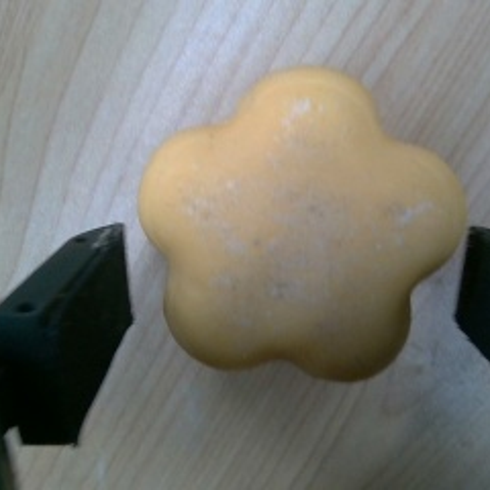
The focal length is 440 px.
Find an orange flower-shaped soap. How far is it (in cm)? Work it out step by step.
Location: (301, 211)
Edges: (182, 133), (405, 340)
Size in pixels = √((405 − 182)² + (340 − 133)²) = 304 px
True size ≈ 5.6 cm
Depth = focal length × true size ÷ size in pixels = 440 × 5.6 ÷ 304 = 8.1 cm
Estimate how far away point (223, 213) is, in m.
0.077
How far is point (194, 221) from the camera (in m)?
0.078
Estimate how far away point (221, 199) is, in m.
0.077
